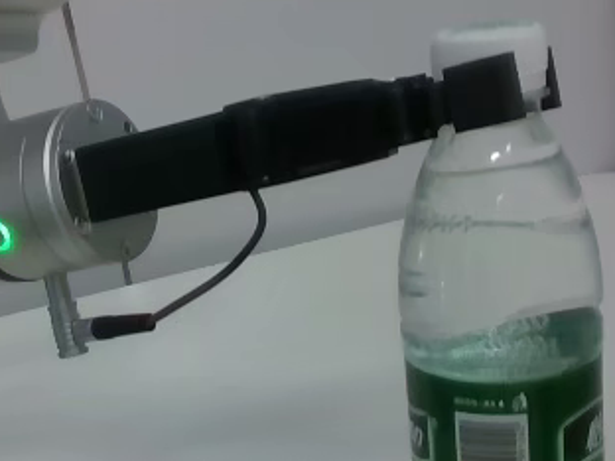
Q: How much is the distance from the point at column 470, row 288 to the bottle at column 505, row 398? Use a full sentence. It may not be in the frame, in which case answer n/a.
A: Taking depth into account, the point at column 470, row 288 and the bottle at column 505, row 398 are 0.034 m apart.
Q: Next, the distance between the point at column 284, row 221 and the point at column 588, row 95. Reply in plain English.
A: Straight-line distance, the point at column 284, row 221 to the point at column 588, row 95: 0.223 m.
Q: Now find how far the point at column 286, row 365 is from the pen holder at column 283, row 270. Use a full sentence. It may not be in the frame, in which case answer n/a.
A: n/a
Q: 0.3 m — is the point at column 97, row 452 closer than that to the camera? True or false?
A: false
